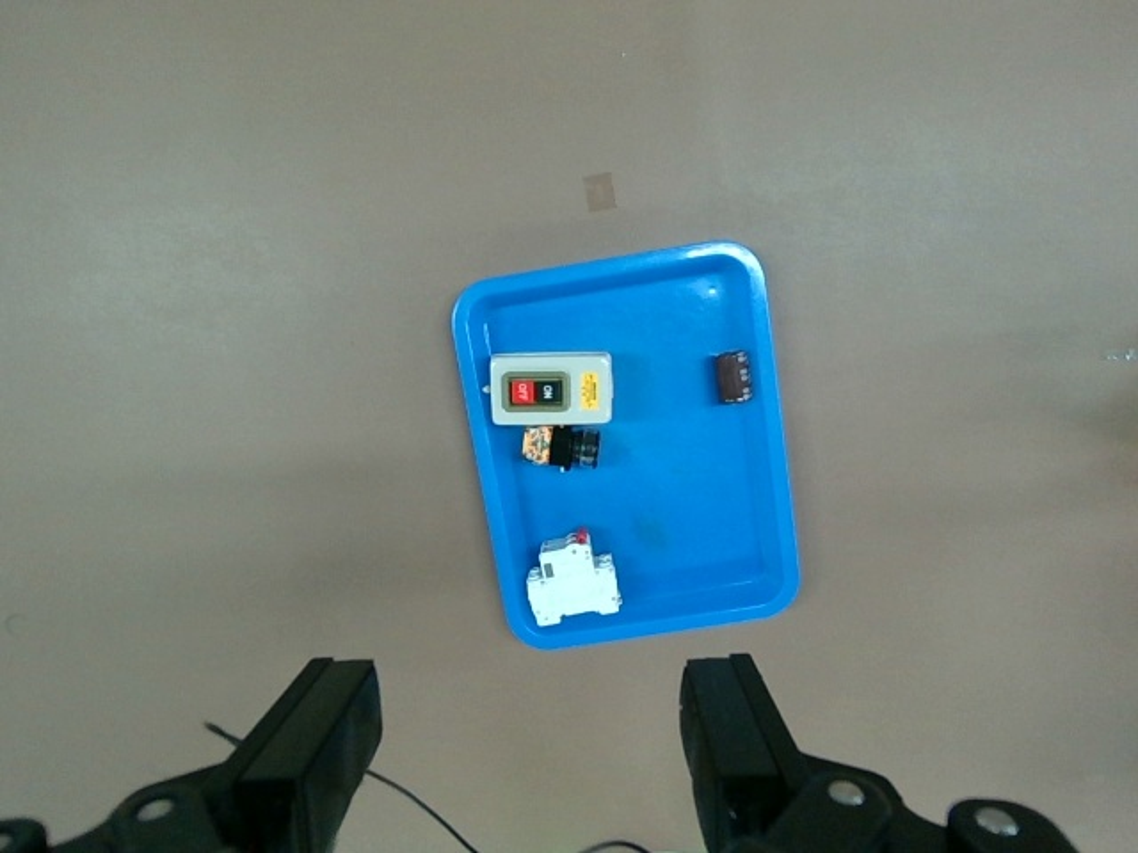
Along the camera's viewing axis, the blue tray is 63 centimetres out.
The blue tray measures 26 centimetres across.
